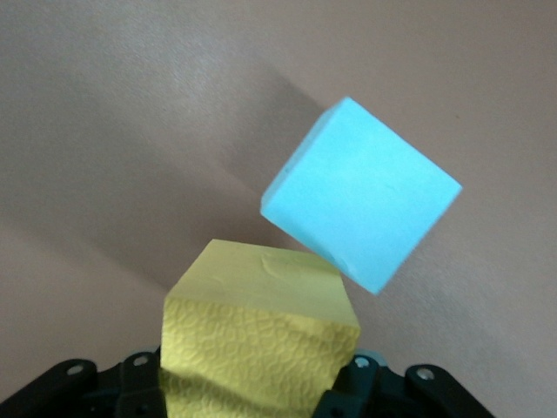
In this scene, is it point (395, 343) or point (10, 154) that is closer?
point (10, 154)

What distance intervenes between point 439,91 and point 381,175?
95 mm

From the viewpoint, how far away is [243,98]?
0.19 meters

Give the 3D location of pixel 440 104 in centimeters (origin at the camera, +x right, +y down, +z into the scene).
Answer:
(9.1, -6.2, 19.2)

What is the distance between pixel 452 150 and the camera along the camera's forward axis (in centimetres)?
19.7

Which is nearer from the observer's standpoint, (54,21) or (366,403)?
(366,403)

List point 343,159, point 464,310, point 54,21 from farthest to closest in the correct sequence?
1. point 464,310
2. point 54,21
3. point 343,159

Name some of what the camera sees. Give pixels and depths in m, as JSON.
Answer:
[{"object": "loose light blue block", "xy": [361, 204], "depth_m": 0.134}, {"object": "yellow block", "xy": [261, 345], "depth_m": 0.102}]

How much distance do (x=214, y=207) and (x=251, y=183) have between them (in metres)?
0.03

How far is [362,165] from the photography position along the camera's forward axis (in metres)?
0.13

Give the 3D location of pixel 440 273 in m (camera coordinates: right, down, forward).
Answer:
(0.099, 0.037, 0.209)

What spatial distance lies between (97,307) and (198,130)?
12.3 centimetres

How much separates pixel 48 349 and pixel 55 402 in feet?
0.45

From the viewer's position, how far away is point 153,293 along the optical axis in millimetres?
202

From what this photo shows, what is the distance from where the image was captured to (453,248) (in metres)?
0.21

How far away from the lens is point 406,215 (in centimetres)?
13.6

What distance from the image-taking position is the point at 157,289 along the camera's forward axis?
0.20 meters

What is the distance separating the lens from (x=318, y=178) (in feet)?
0.43
